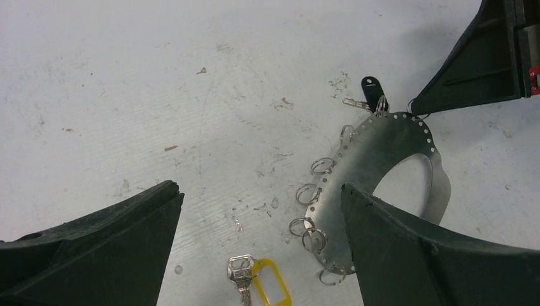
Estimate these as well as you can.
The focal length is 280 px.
**Which direction, right or left, takes the gripper farther from the thin key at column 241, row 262?
[A] right
[B] left**
[A] right

**What is the camera-frame offset (left/right, up/down, forward/back) of the yellow tag at column 272, row 291 relative to the thin key at column 241, row 262?
[A] right: 27 millimeters / up: 22 millimeters / back: 5 millimeters
[B] left: 27 millimeters / up: 22 millimeters / back: 5 millimeters
[C] right: 27 millimeters / down: 22 millimeters / back: 5 millimeters
[D] left: 27 millimeters / down: 22 millimeters / back: 5 millimeters**
[C] right: 27 millimeters / down: 22 millimeters / back: 5 millimeters

